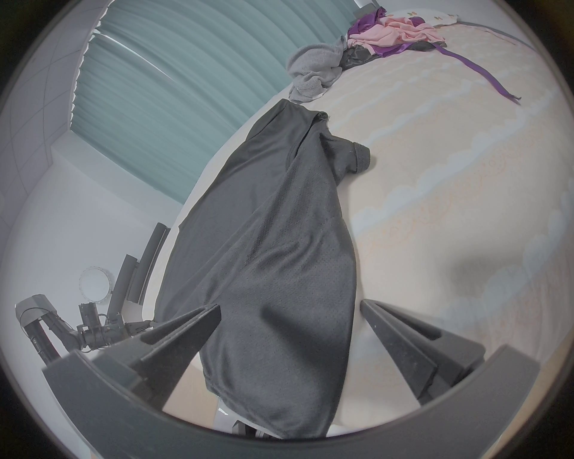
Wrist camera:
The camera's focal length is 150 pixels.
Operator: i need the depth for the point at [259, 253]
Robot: Approximately 140 mm.
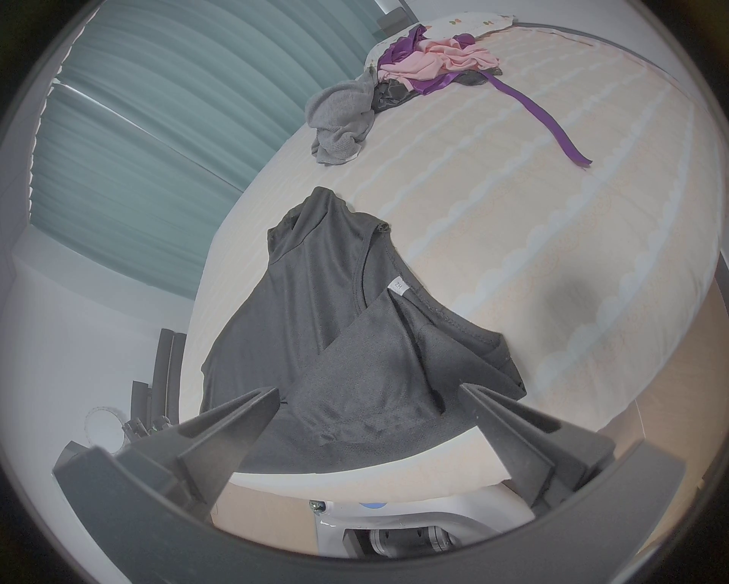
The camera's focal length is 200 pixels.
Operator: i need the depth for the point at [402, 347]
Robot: Approximately 160 mm.
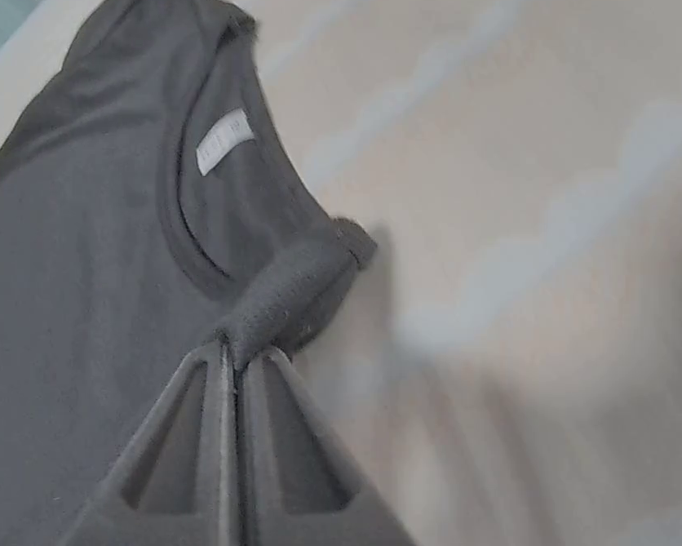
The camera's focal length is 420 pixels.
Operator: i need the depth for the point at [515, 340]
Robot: Approximately 113 mm.
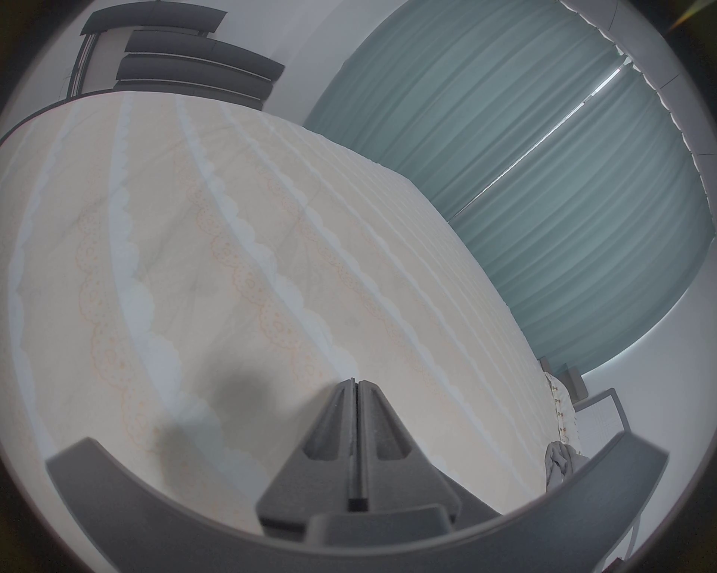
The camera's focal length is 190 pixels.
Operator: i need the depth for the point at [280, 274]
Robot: Approximately 120 mm.
